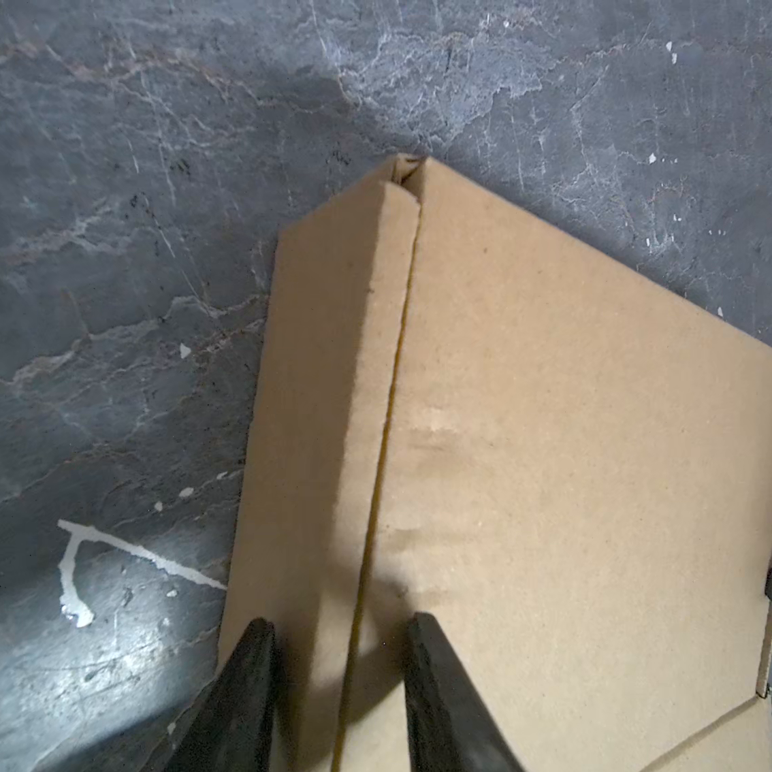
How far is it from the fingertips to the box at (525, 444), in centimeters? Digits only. 6.2
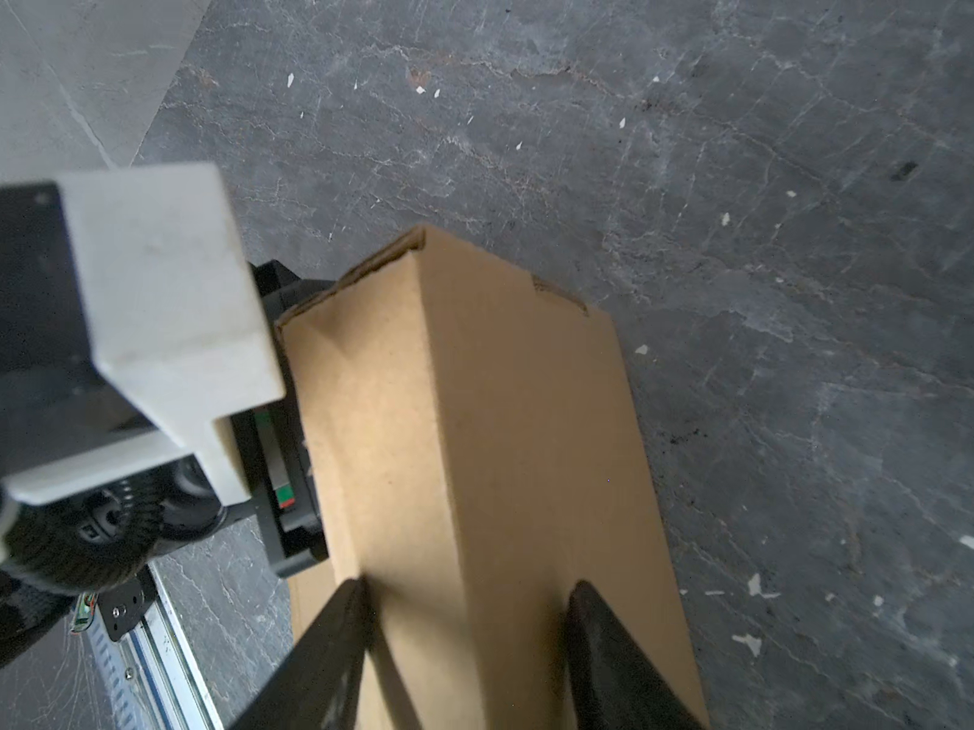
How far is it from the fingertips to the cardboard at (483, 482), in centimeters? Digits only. 2.9
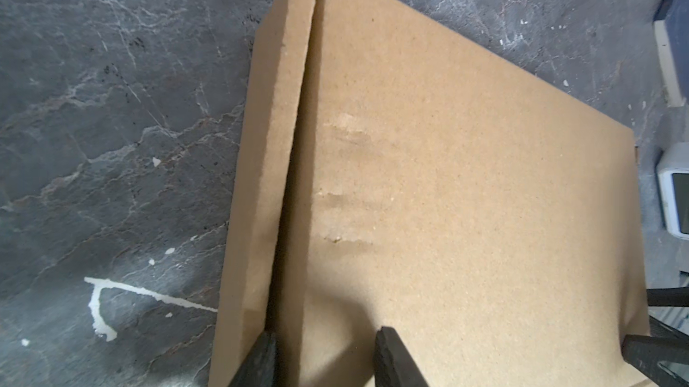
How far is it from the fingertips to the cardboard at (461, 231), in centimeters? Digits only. 6.5
